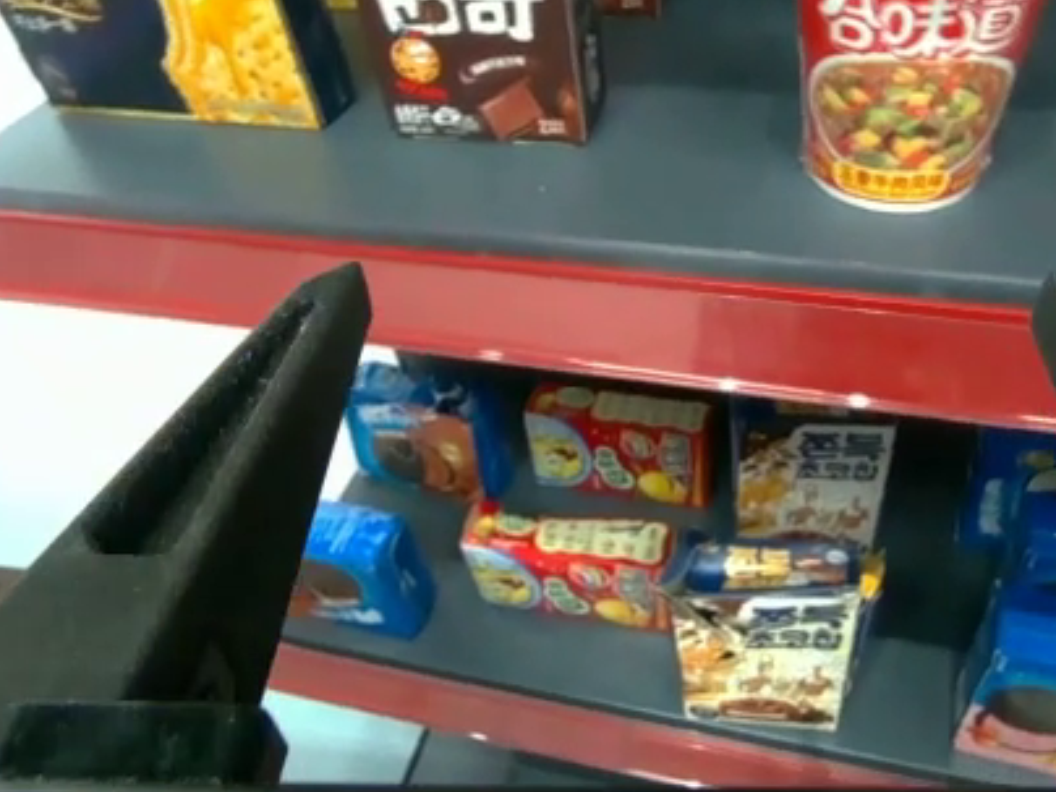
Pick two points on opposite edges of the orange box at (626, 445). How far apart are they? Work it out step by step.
True span ≈ 14.8 cm
Edge pixels: (526, 433), (707, 455)
Apparent span = √((707 - 526)² + (455 - 433)²) = 182 px
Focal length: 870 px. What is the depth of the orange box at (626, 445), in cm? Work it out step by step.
Depth = focal length · true span / apparent span = 870 · 14.8 / 182 = 70.7 cm
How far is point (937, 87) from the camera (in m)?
0.29
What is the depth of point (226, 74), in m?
0.40
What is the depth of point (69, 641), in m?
0.07
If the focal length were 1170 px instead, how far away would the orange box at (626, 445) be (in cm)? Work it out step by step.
Depth = focal length · true span / apparent span = 1170 · 14.8 / 182 = 95.1 cm
